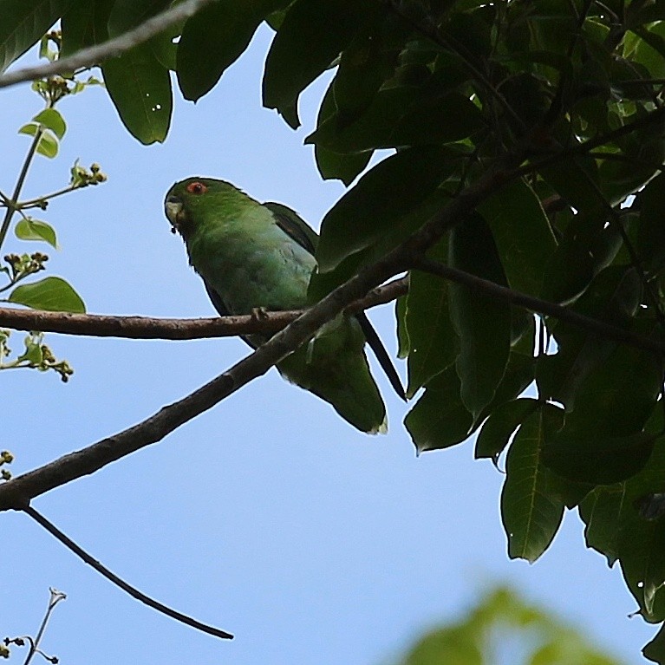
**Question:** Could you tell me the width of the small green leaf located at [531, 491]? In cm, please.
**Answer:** 3.0 centimeters.

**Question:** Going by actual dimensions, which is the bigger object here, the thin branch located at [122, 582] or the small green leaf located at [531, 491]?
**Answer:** The thin branch.

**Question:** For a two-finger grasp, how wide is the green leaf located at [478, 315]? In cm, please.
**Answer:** 2.7 centimeters.

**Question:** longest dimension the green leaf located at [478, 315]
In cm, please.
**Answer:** 9.1 centimeters.

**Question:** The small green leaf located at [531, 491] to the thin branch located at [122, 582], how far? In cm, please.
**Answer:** 21.6 centimeters.

